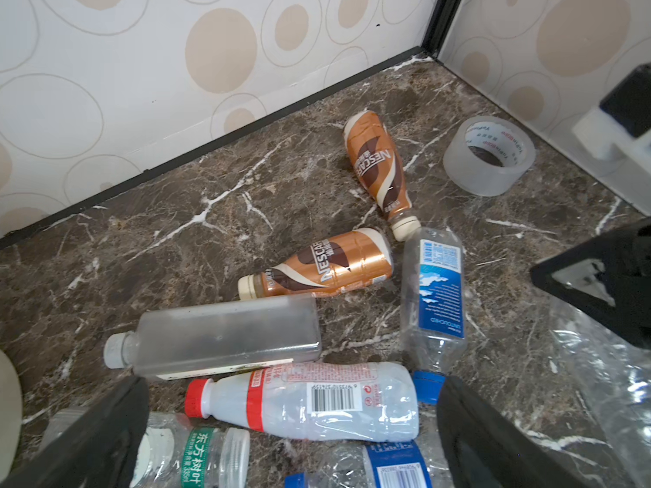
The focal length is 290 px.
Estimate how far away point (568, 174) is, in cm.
41.6
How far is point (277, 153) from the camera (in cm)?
44.2
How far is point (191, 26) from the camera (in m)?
0.358
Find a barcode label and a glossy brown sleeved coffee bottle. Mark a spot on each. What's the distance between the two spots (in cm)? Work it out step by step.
Barcode label: at (337, 398), depth ≈ 24.5 cm
Glossy brown sleeved coffee bottle: at (329, 266), depth ≈ 29.6 cm
Offset across the image ≈ 9.7 cm
Depth offset = 29.6 − 24.5 = 5.1 cm
Straight-line distance = √(offset across the image² + depth offset²) = √(9.7² + 5.1²) = 11.0 cm
